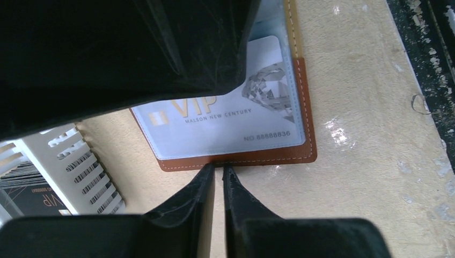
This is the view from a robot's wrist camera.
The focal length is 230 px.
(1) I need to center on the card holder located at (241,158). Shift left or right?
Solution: right
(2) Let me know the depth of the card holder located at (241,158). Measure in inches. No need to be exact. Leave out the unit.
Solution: 5
